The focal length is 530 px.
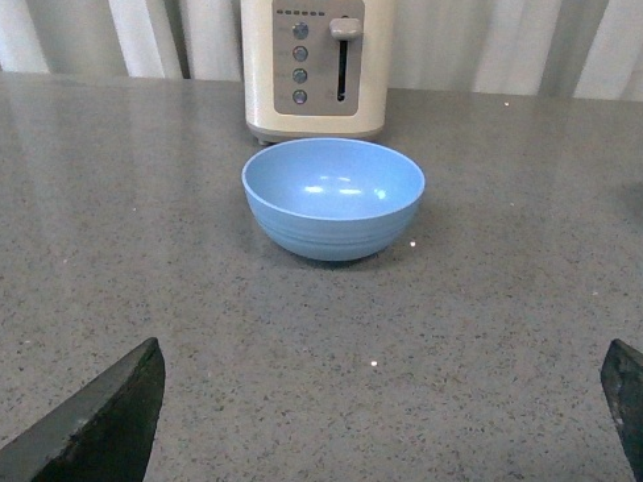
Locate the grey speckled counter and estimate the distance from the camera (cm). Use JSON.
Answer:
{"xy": [67, 254], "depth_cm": 39.1}

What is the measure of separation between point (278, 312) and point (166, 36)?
1.901 feet

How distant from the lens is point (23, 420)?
0.261 meters

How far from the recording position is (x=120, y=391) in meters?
0.082

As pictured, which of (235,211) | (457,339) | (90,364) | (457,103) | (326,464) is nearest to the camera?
(326,464)

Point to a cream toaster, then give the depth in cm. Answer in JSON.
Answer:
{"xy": [318, 42], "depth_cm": 49.5}

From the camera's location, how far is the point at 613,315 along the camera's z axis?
0.345 meters

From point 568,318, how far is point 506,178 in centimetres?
22.1

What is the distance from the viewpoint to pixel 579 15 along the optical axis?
0.736 m

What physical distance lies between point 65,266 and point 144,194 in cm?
11.9

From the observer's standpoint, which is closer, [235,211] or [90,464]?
[90,464]

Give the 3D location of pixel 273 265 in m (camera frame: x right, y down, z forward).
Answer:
(-0.035, 0.018, 0.387)

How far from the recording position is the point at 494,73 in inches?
30.15

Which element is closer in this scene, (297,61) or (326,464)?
(326,464)

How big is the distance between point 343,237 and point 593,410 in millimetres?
175

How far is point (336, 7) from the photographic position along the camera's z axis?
478 mm

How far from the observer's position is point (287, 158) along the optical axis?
43.5 cm

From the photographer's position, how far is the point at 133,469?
8.8 cm

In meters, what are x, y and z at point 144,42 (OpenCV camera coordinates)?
(-0.256, -0.286, 0.762)

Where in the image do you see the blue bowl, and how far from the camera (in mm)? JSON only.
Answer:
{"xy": [332, 200], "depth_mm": 445}
